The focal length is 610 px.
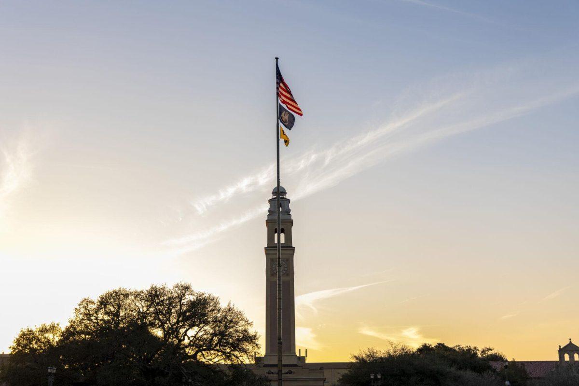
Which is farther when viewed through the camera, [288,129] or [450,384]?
[450,384]

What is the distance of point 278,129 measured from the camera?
113 ft

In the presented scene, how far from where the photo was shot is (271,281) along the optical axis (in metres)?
78.6

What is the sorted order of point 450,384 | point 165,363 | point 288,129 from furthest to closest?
point 450,384, point 165,363, point 288,129

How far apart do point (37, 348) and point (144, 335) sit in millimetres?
11110

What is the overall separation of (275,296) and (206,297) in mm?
24147

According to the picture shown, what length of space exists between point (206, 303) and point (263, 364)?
2246 cm

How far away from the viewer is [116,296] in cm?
5256

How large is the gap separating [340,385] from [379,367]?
11.3 metres

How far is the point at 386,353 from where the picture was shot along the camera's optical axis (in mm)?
66125

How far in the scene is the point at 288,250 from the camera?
7988cm

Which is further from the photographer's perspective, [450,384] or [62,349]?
[450,384]

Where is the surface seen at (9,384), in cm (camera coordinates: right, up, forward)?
(-2342, -1604, 5072)

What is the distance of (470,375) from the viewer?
2562 inches

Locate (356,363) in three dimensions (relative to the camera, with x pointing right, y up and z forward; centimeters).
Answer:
(725, -1845, 6581)

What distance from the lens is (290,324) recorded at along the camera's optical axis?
250 ft

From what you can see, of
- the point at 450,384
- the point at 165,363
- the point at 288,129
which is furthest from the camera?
the point at 450,384

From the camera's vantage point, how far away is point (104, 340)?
47.7 meters

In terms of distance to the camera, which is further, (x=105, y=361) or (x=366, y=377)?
(x=366, y=377)

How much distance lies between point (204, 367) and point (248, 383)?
3977mm

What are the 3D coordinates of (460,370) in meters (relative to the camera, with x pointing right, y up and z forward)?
(21.31, -22.09, 75.56)

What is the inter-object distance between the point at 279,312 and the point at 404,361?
33.3 meters

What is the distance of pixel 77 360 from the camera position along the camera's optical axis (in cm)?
4903
